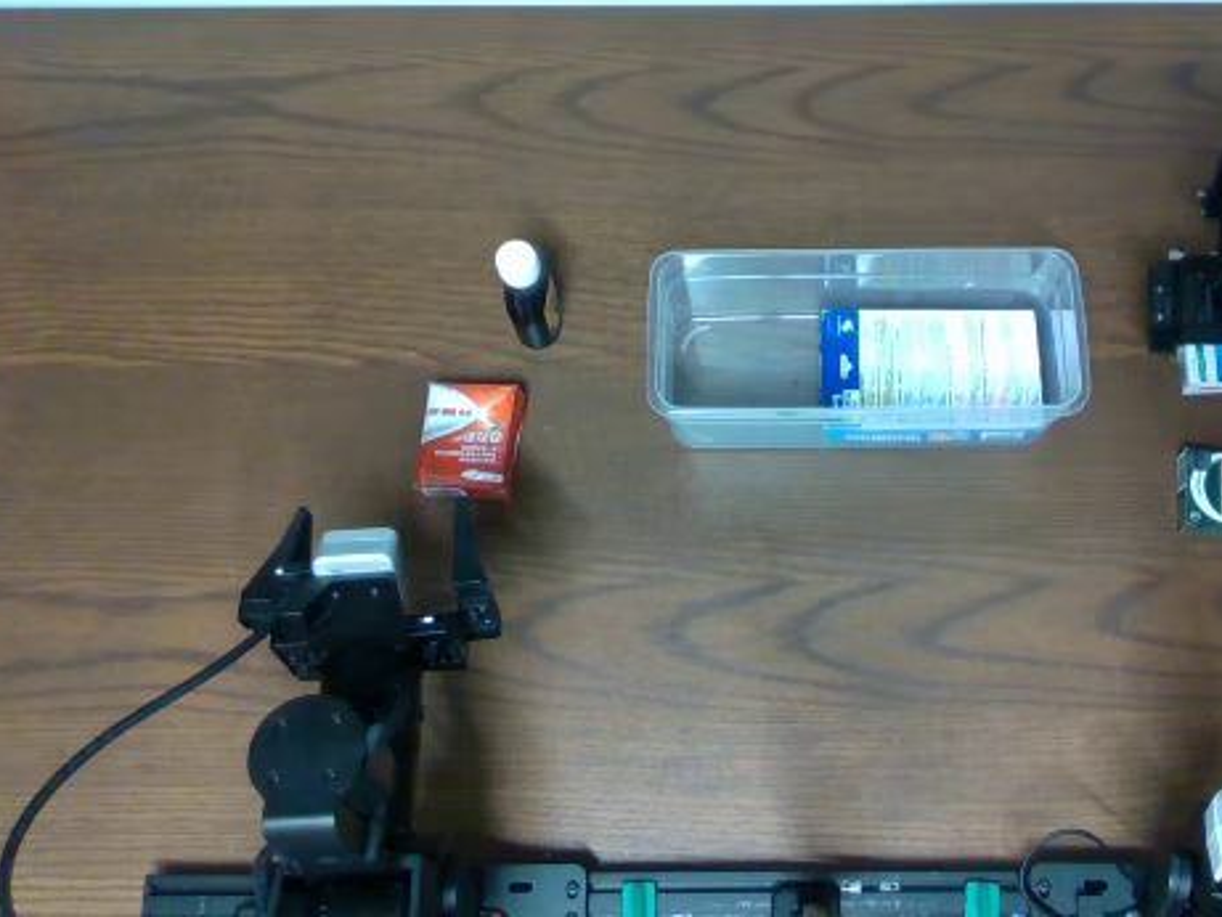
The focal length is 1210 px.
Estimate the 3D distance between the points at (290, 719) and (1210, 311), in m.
0.660
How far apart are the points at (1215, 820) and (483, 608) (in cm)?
44.0
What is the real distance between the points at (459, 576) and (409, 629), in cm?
4.2
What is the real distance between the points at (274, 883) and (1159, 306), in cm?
69.2
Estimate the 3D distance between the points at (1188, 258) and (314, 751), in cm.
66.4
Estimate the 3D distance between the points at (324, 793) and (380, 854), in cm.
6.1
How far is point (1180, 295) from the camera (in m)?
0.866
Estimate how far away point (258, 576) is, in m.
0.702
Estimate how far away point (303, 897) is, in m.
0.625
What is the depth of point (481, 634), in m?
0.751
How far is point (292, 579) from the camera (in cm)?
74.8
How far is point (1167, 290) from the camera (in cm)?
88.8
